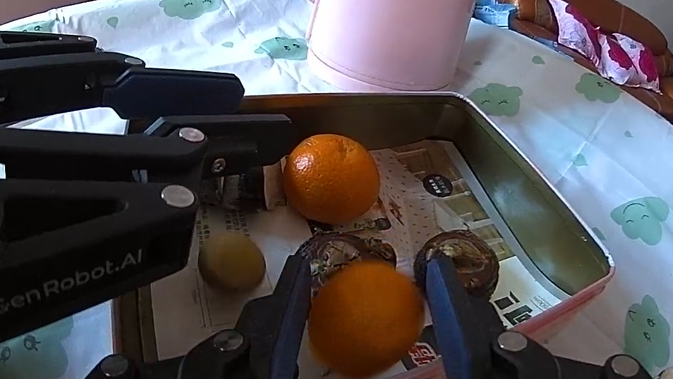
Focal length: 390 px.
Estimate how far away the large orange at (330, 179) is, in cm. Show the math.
Physical span ≈ 4.5 cm
Edge pixels: (283, 179), (379, 179)
Span in the image = 379 - 283 = 96 px
Depth = focal length * physical span / span in the image = 390 * 4.5 / 96 = 18.3 cm
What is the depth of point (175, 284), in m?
0.146
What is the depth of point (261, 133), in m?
0.121
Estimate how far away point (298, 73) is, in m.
0.316
